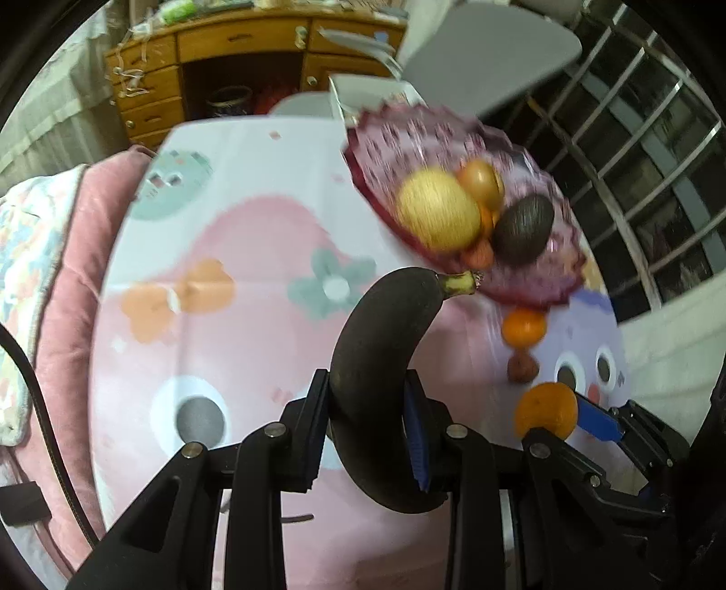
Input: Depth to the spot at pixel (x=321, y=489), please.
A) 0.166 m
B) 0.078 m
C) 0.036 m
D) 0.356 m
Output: A) 0.166 m
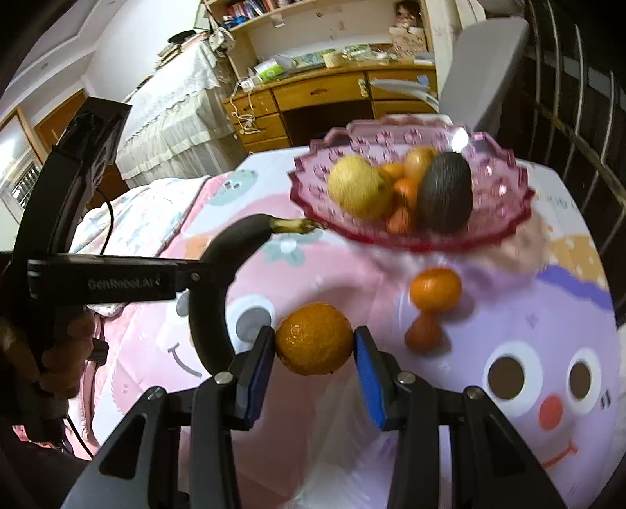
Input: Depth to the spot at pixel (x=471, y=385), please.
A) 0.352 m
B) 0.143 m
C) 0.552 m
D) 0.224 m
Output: B) 0.143 m
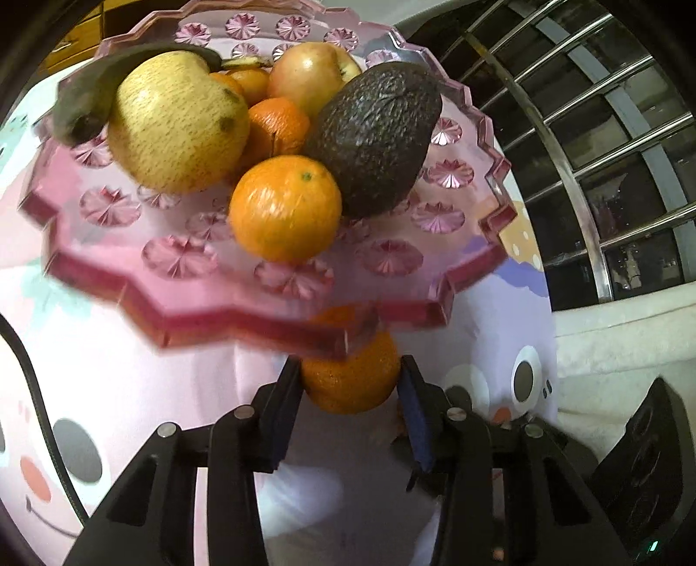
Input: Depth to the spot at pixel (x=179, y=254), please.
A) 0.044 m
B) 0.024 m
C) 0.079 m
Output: C) 0.079 m
